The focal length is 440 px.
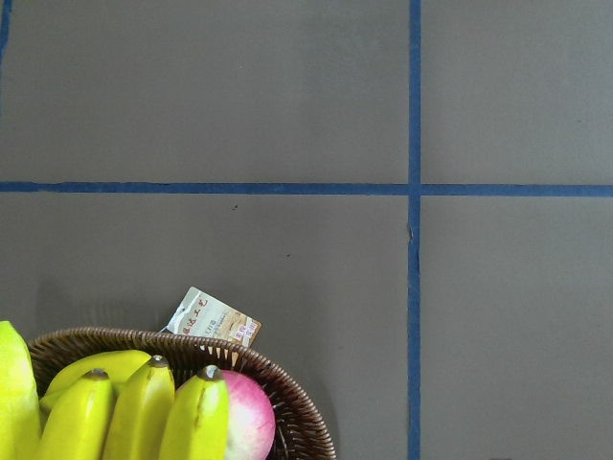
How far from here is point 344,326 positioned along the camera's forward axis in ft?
1.26

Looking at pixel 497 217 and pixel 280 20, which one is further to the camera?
pixel 280 20

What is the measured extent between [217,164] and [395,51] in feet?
0.63

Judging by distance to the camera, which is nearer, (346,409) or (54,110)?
(346,409)

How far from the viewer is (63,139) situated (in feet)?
1.39

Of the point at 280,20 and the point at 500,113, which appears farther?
the point at 280,20

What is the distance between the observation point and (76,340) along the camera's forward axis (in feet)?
1.20

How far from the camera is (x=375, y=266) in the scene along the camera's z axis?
1.267 feet

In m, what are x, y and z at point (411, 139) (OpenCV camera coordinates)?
(0.092, -0.079, 0.394)

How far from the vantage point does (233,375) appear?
1.110ft

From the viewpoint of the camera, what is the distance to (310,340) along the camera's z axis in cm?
38.5

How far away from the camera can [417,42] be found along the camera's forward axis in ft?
1.32

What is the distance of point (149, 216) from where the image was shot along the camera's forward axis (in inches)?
16.08

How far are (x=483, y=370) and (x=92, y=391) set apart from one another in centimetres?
30.2

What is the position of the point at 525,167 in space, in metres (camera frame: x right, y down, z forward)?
(0.188, -0.053, 0.383)

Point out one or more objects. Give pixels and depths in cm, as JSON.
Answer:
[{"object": "pink fruit", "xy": [246, 422], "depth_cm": 31.3}]

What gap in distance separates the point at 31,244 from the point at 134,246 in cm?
10.2

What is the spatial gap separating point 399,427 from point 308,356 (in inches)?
3.77
